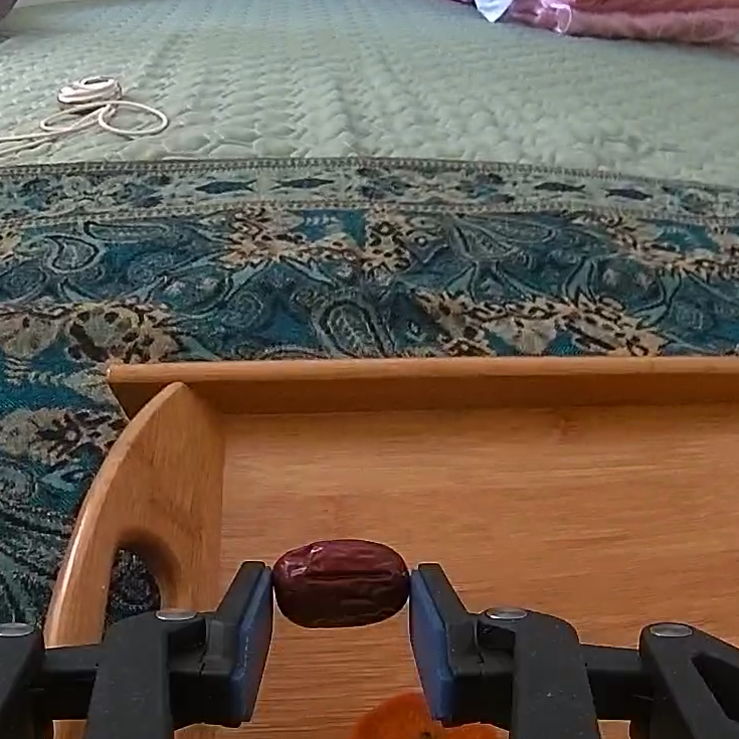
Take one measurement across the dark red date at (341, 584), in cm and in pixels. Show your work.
True span ≈ 1.9 cm
Endpoints: (338, 539), (344, 627)
Apparent span = √((344 - 338)² + (627 - 539)²) = 88 px
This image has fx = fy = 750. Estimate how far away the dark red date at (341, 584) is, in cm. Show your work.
Depth = focal length × true span / apparent span = 750 × 1.9 / 88 = 16.2 cm
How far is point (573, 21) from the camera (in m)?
1.066
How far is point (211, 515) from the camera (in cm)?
23.5
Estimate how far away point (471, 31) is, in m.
1.016
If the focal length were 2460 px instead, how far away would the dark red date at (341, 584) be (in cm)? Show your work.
Depth = focal length × true span / apparent span = 2460 × 1.9 / 88 = 53.1 cm
